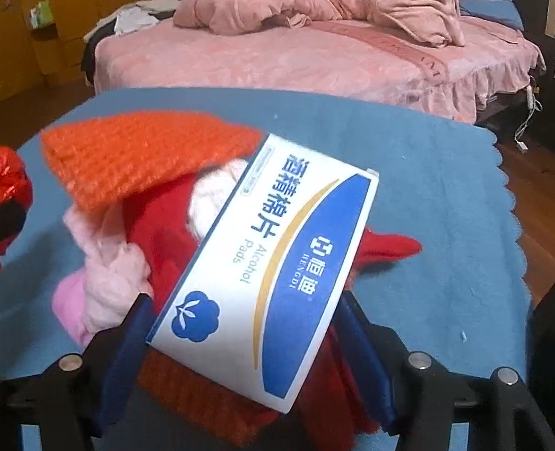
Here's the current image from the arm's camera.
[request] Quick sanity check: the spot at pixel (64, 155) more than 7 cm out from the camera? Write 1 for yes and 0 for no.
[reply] 1
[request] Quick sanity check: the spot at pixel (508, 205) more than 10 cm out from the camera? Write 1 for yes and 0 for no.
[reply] 1
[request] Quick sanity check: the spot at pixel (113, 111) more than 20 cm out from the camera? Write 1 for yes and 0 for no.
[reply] 1
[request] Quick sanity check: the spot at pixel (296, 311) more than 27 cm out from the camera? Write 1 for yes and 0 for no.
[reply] 0
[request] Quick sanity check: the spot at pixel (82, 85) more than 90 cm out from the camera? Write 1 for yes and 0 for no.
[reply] 1
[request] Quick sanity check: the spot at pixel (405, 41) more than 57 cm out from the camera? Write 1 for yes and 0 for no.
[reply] 1
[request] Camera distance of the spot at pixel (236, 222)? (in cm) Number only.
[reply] 12.1
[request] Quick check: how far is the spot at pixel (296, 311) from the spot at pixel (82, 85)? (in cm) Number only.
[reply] 287.0
